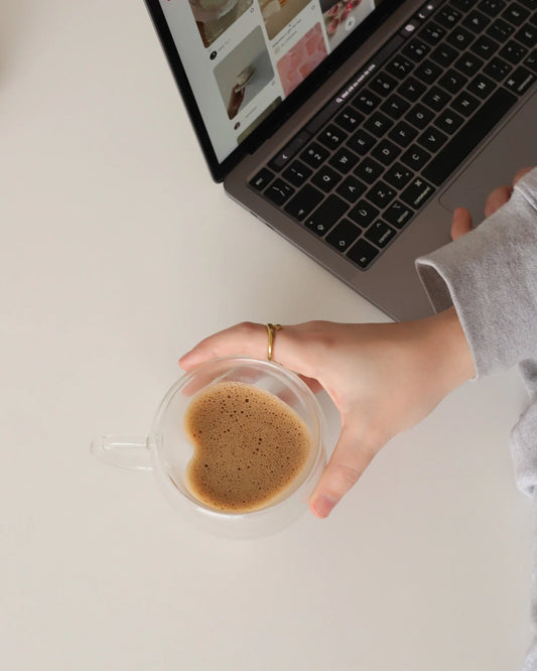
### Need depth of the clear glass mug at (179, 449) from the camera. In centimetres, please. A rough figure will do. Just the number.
70

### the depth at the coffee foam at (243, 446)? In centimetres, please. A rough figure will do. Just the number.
69

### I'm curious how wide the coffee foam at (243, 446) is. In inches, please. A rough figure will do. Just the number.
3

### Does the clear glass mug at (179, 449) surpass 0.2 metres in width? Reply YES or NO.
NO

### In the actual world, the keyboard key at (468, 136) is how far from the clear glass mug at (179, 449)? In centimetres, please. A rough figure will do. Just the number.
30

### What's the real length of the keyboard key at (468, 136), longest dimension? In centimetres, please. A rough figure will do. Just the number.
8

